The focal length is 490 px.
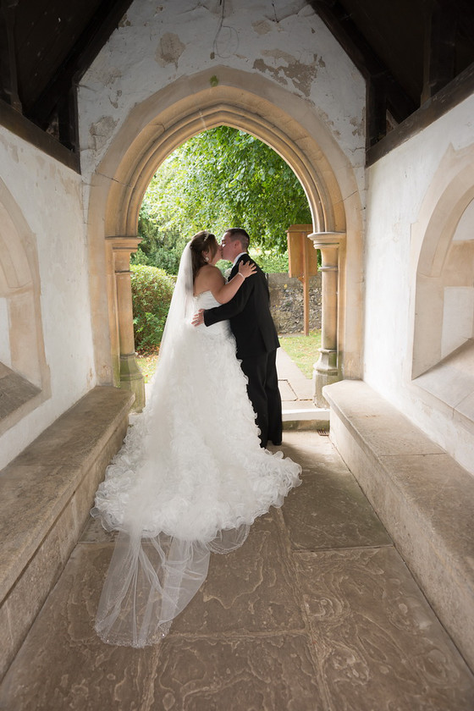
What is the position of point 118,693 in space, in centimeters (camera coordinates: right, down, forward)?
(-43, 122, 176)

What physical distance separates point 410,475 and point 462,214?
5.08ft

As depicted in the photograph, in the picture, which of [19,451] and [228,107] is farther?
[228,107]

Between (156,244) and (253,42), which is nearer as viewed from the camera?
(253,42)

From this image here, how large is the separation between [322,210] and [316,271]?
2755 mm

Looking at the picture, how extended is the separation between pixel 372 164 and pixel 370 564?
311 cm

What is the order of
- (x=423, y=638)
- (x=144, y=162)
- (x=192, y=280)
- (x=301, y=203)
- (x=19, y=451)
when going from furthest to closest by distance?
1. (x=301, y=203)
2. (x=144, y=162)
3. (x=192, y=280)
4. (x=19, y=451)
5. (x=423, y=638)

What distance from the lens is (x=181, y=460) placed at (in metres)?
3.04

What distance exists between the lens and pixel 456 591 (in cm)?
194

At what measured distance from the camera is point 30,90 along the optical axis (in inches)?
143

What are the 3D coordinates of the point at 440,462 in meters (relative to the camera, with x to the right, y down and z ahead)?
(1.09, 0.58, 2.62)

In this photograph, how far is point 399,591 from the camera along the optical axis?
229 cm

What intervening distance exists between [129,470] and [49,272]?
1462 mm

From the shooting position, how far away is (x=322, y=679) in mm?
1816

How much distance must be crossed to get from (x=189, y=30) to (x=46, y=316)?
2.70 m

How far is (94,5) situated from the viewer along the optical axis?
3781 mm

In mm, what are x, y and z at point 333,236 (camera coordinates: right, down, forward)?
(874, -1073, 4402)

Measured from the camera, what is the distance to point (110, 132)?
162 inches

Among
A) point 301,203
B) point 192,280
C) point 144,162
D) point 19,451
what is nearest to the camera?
point 19,451

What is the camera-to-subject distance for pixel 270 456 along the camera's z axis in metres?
3.39

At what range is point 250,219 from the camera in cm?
877

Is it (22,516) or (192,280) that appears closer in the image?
(22,516)

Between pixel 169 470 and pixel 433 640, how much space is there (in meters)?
1.68
